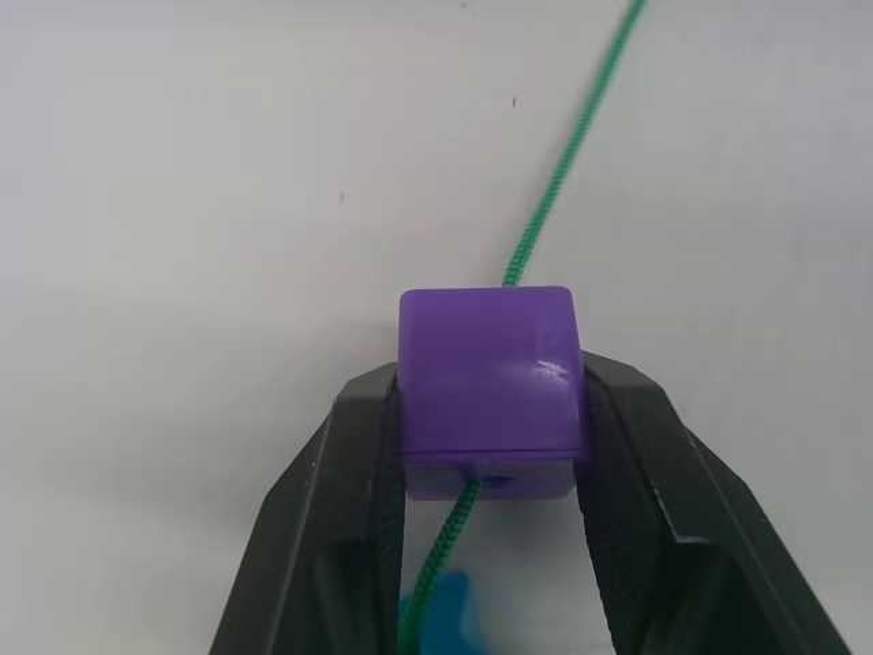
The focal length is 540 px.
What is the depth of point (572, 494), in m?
0.097
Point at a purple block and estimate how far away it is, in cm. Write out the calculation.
Location: (489, 389)
Opposite edges: (402, 395), (582, 391)
Span in the image = √((582 − 402)² + (395 − 391)²) = 180 px
Real span ≈ 2.7 cm
Distance from the camera = focal length × real span ÷ span in the image = 540 × 2.7 ÷ 180 = 8.1 cm
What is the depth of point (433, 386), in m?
0.083
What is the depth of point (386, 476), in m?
0.070
